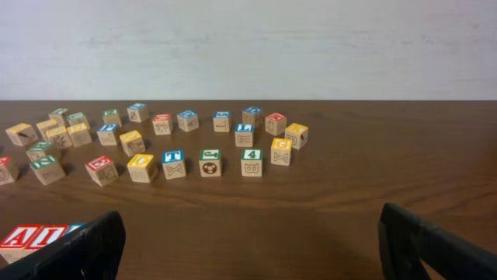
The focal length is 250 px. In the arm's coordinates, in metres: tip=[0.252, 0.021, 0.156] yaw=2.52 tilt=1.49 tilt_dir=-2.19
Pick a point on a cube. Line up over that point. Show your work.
Cube: pixel (173, 158)
Spot straight below the gripper: below the picture
Offset right in the picture ≈ -0.113 m
Offset up in the picture ≈ 0.242 m
Picture right, in the arm's axes = (cos(yaw), sin(yaw)) = (cos(2.52), sin(2.52)) = (-0.813, 0.582)
Picture up, in the arm's axes = (-sin(yaw), cos(yaw)) = (-0.582, -0.813)
Move = offset right × picture right + offset up × picture up = -0.113 × (-0.813, 0.582) + 0.242 × (-0.582, -0.813) = (-0.049, -0.263) m
Goal = tip + move = (0.252, 0.021) + (-0.049, -0.263) = (0.203, -0.242) m
Distance to move = √((-0.049)² + (-0.263)²) = 0.268 m
Lined up before the move (within 0.02 m)? 0.268 ≥ 0.02, so no
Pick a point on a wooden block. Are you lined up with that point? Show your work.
Wooden block: pixel (210, 160)
Spot straight below the gripper: below the picture
Offset right in the picture ≈ -0.060 m
Offset up in the picture ≈ 0.238 m
Picture right, in the arm's axes = (cos(yaw), sin(yaw)) = (cos(2.52), sin(2.52)) = (-0.813, 0.582)
Picture up, in the arm's axes = (-sin(yaw), cos(yaw)) = (-0.582, -0.813)
Move = offset right × picture right + offset up × picture up = -0.060 × (-0.813, 0.582) + 0.238 × (-0.582, -0.813) = (-0.090, -0.228) m
Goal = tip + move = (0.252, 0.021) + (-0.090, -0.228) = (0.162, -0.207) m
Distance to move = √((-0.090)² + (-0.228)²) = 0.245 m
Lined up (within 0.02 m)? 0.245 ≥ 0.02, so no
